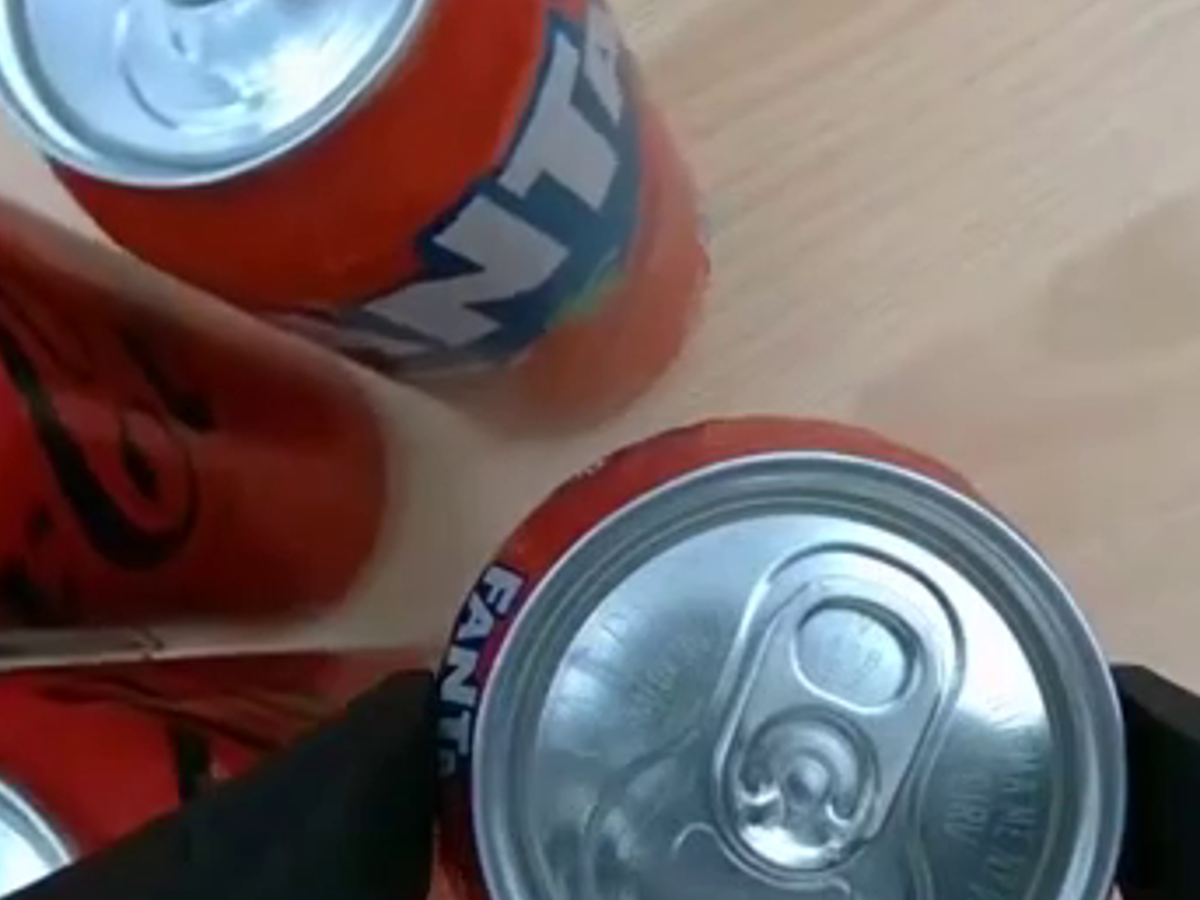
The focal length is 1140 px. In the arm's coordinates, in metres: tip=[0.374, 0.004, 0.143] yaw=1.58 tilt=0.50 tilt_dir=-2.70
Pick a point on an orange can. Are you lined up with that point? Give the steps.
Orange can: at (771, 772)
Spot straight below the gripper: (782, 712)
Gap right in the image ≈ 0.002 m
Gap up in the image ≈ -0.003 m
Image right, in the arm's axes = (cos(yaw), sin(yaw)) = (cos(1.58), sin(1.58)) = (-0.009, 1.000)
Image up, in the arm's axes = (-sin(yaw), cos(yaw)) = (-1.000, -0.009)
Move = gap right · image right + gap up · image up = 0.002 · (-0.009, 1.000) + (-0.003) · (-1.000, -0.009) = (0.003, 0.002) m
New position = tip + move = (0.374, 0.004) + (0.003, 0.002) = (0.377, 0.006) m
Length of the move = √(0.003² + 0.002²) = 0.004 m
Lined up (within 0.02 m)? 0.004 < 0.02, so yes
